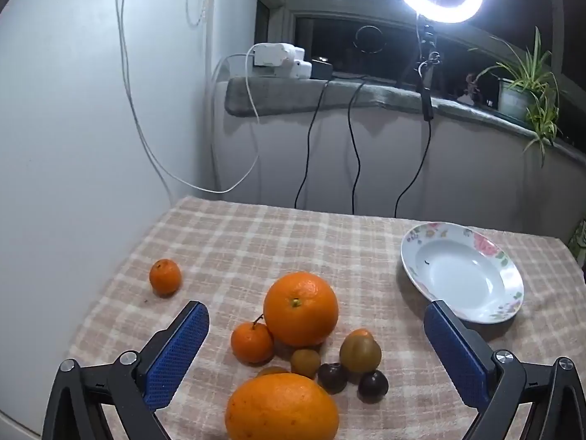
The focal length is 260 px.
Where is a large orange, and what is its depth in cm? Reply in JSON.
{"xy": [300, 304], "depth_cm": 18.2}
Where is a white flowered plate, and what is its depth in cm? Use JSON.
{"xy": [454, 264], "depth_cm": 31.4}
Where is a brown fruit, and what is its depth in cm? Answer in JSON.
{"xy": [359, 351], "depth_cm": 18.0}
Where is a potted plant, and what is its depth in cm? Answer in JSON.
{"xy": [514, 97], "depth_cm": 45.1}
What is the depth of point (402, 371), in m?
0.197
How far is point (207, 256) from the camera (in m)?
0.306
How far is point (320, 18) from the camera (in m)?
0.923
